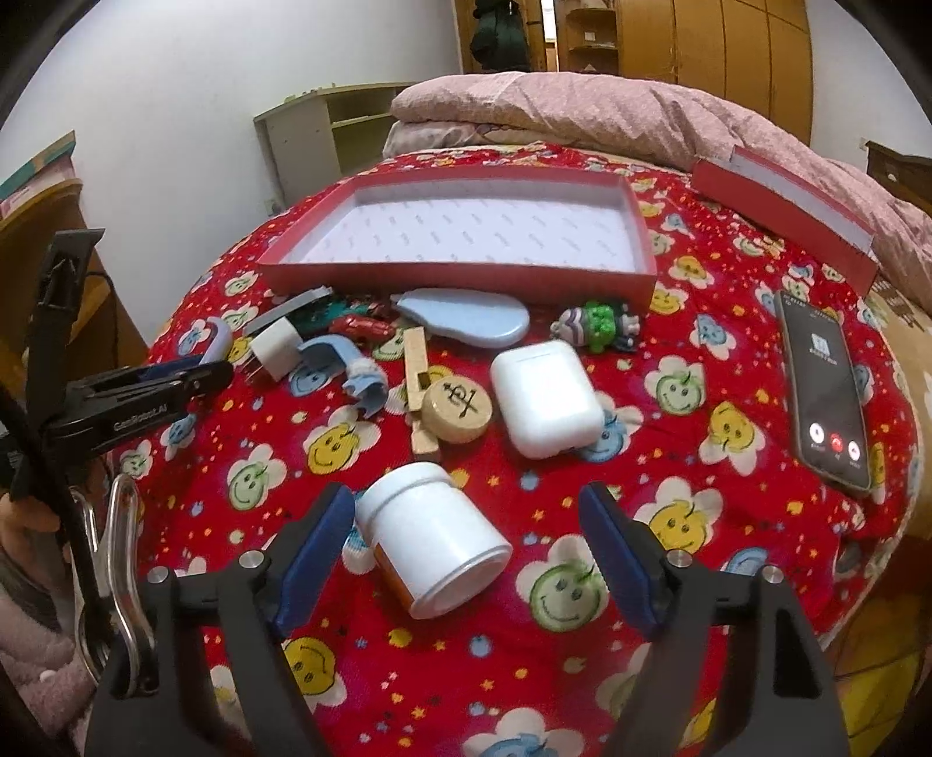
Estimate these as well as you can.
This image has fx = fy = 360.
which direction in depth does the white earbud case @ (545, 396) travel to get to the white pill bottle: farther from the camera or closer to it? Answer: closer
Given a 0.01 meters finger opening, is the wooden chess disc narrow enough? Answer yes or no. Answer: no
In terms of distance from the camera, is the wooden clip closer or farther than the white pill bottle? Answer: farther
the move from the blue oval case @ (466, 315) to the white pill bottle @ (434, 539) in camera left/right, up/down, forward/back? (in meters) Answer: left by 0.010 / down by 0.085 / back by 0.095
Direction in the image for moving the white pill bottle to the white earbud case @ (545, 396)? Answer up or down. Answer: up
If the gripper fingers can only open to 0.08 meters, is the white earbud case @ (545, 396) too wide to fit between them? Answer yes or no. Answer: no
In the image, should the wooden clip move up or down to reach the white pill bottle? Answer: down
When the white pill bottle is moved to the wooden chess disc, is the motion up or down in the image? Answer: up
